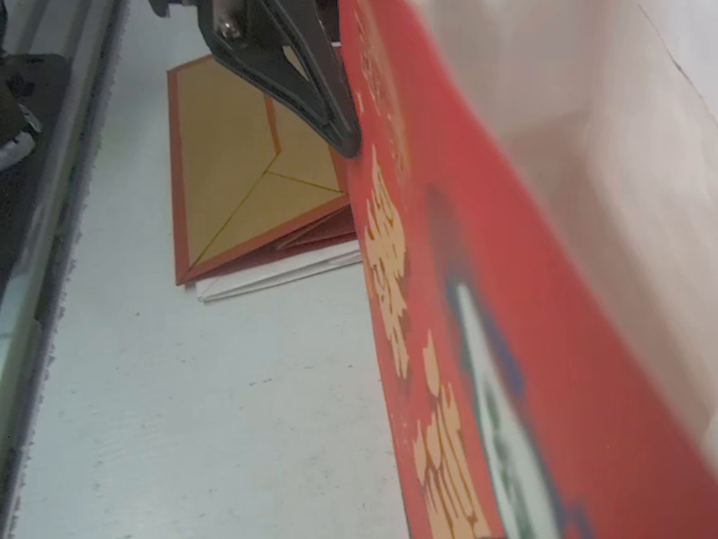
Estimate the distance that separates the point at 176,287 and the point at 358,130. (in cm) 21.8 centimetres.
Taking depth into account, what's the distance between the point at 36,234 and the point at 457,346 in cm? 35.6 centimetres.
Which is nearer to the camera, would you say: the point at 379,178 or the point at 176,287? The point at 379,178.
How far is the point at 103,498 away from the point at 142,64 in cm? 31.9 centimetres.
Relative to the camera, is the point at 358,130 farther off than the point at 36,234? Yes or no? No.
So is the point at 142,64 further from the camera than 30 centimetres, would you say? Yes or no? Yes.
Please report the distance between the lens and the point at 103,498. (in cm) 30.5 centimetres.
